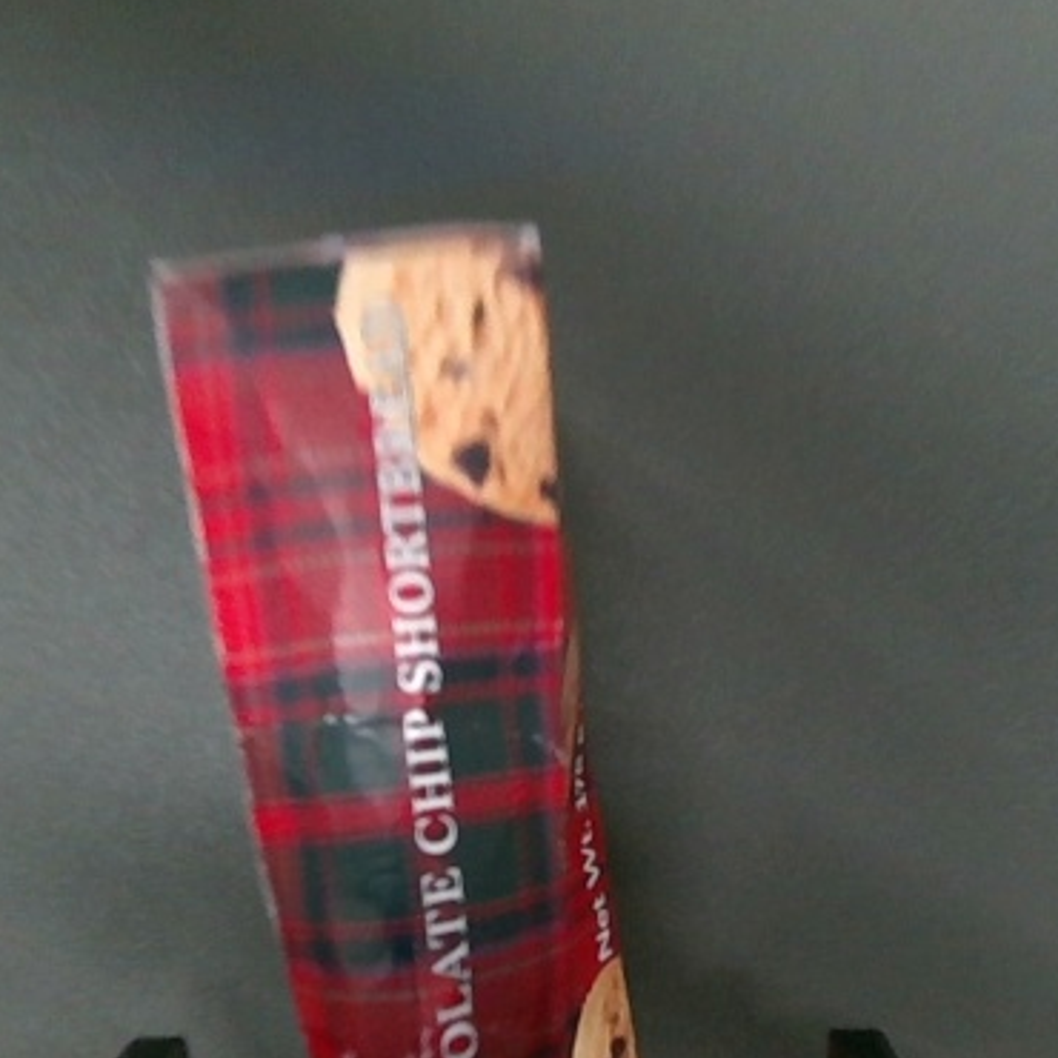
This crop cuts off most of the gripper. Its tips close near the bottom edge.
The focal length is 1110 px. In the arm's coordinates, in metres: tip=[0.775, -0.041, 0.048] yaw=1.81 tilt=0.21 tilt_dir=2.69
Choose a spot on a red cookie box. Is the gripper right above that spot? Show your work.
Red cookie box: pixel (433, 813)
Going straight down, the gripper lands at: (500, 1039)
Error right in the picture ≈ -0.009 m
Error up in the picture ≈ 0.038 m
Picture right, in the arm's axes = (cos(yaw), sin(yaw)) = (cos(1.81), sin(1.81)) = (-0.237, 0.972)
Picture up, in the arm's axes = (-sin(yaw), cos(yaw)) = (-0.972, -0.237)
Move = error right * picture right + error up * picture up = -0.009 * (-0.237, 0.972) + 0.038 * (-0.972, -0.237) = (-0.035, -0.018) m
Goal = tip + move = (0.775, -0.041) + (-0.035, -0.018) = (0.740, -0.059) m
Length of the move = sqrt((-0.035)^2 + (-0.018)^2) = 0.039 m
Lined up (within 0.02 m)? 0.039 >= 0.02, so no
